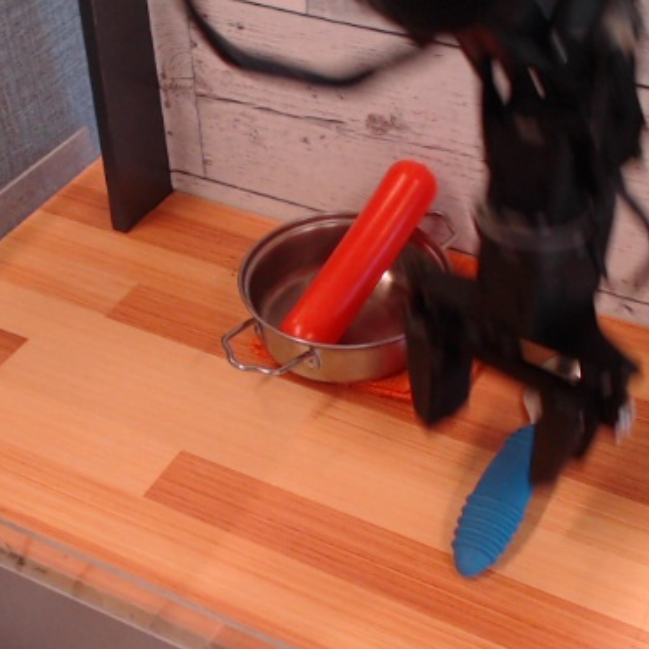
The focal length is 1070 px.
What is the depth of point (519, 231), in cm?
35.1
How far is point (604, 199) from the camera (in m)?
0.372
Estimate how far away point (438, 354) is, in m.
0.419
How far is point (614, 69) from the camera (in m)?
0.315
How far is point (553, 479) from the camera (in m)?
0.406
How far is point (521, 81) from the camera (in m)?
0.361
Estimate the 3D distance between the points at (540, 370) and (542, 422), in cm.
2.0
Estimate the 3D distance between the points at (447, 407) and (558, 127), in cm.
14.4
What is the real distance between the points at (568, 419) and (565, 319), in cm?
3.8
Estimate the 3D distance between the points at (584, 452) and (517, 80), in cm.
14.5
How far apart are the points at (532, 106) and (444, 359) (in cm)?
11.3
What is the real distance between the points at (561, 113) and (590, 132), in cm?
1.7
